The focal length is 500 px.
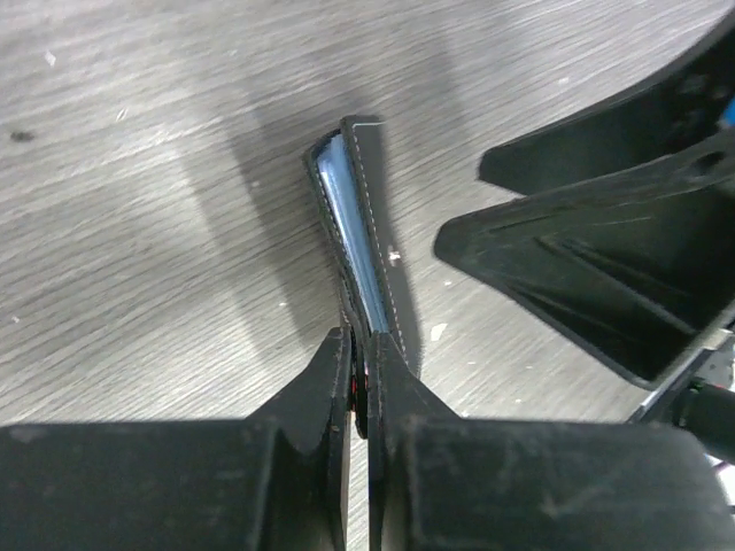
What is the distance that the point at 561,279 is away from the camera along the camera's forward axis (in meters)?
0.155

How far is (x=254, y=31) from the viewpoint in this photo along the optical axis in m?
0.192

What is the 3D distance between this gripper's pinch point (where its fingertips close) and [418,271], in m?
0.118

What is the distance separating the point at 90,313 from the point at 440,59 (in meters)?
0.195

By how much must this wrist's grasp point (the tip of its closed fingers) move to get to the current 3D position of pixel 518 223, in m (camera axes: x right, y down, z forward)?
(0.050, -0.034, 0.001)

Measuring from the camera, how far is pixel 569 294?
6.13 inches

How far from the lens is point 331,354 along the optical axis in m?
0.118

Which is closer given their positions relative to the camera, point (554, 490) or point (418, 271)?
point (554, 490)

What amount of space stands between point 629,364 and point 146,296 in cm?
16.7

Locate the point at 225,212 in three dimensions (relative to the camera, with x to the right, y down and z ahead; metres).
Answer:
(-0.057, -0.025, 0.198)

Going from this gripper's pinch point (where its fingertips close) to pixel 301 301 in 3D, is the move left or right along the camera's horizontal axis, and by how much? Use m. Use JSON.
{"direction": "left", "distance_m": 0.026}

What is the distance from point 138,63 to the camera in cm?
17.1

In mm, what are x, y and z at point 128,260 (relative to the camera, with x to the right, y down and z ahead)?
(-87, -6, 180)

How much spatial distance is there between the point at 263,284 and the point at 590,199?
0.133 m

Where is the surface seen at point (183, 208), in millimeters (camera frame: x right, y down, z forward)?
(-70, -26, 188)

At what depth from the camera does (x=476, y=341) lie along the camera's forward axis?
29.7 centimetres

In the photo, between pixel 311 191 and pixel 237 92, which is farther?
pixel 311 191

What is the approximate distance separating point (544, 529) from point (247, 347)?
19.4cm

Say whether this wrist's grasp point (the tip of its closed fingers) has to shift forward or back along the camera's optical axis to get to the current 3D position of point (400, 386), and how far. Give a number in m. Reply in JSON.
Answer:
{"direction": "back", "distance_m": 0.053}

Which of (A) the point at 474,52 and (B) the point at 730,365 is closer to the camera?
(A) the point at 474,52

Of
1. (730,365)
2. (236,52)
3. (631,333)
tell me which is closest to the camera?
(631,333)

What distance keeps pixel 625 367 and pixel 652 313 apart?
0.059 ft

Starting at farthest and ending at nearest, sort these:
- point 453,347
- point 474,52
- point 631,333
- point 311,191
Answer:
point 453,347 → point 474,52 → point 311,191 → point 631,333

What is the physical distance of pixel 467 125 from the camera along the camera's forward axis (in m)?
0.263

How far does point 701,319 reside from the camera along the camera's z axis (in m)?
0.134

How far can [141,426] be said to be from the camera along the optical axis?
34 mm
